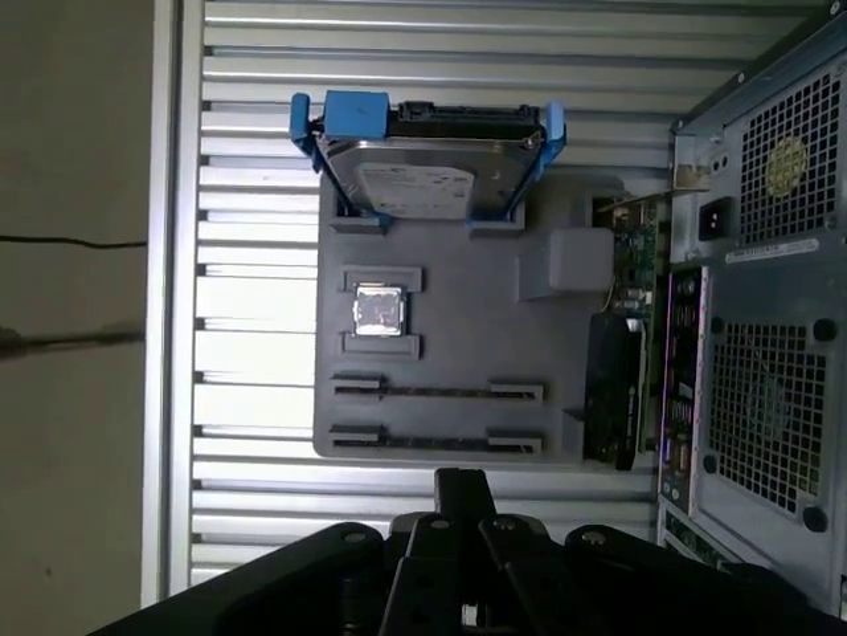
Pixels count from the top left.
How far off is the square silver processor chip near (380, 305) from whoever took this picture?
0.359 m
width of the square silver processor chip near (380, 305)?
0.034 m
